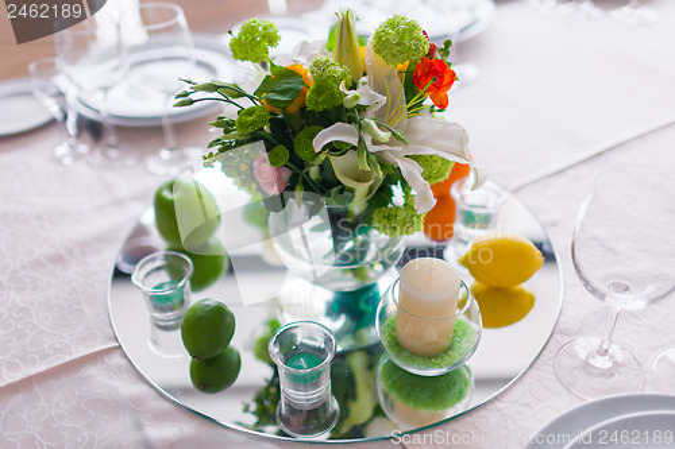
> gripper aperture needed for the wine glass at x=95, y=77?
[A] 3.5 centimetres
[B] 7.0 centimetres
[B]
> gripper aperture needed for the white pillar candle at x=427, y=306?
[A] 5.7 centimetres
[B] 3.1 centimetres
[A]
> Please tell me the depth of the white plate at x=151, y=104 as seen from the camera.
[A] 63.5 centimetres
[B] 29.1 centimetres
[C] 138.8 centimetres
[C]
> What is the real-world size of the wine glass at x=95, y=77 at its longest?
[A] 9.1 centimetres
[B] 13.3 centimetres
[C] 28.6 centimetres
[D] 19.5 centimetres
[D]
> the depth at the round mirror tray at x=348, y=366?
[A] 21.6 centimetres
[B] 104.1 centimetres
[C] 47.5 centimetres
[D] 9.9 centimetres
[B]
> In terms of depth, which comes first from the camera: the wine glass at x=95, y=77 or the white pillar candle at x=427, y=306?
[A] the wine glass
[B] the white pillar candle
[B]
